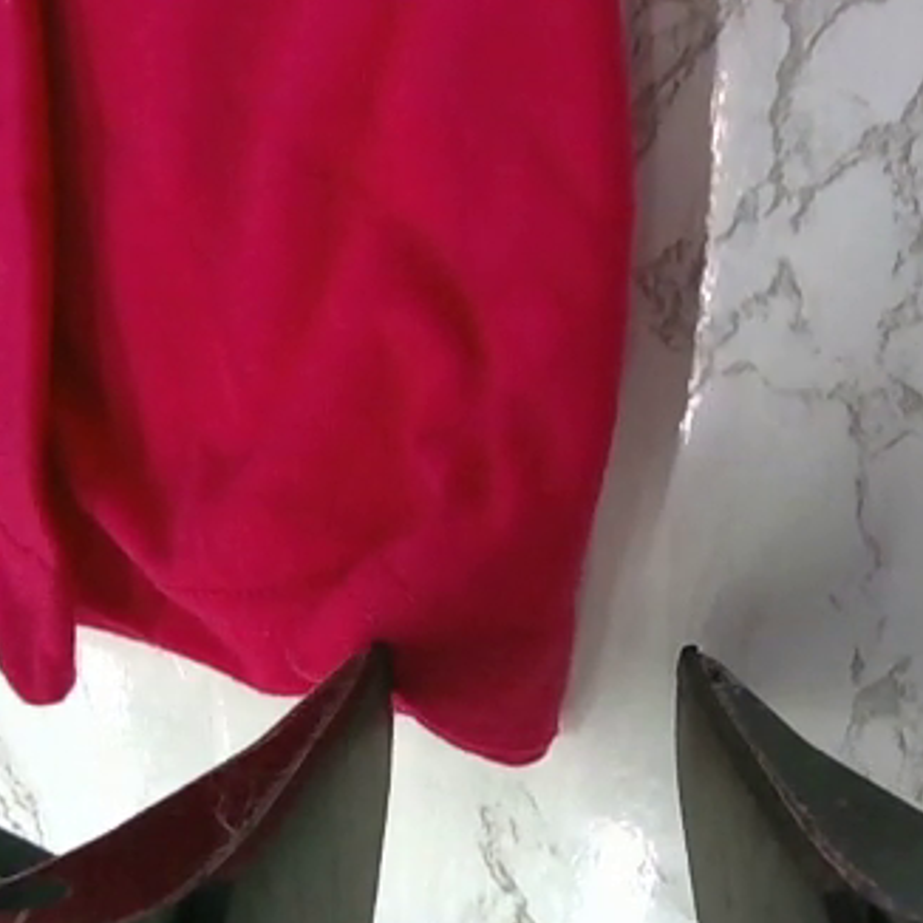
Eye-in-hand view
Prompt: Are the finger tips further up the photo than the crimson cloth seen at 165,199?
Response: no

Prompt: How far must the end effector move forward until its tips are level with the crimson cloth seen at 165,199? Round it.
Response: 6 centimeters

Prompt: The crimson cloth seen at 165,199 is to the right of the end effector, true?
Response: no

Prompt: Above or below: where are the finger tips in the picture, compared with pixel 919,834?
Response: above

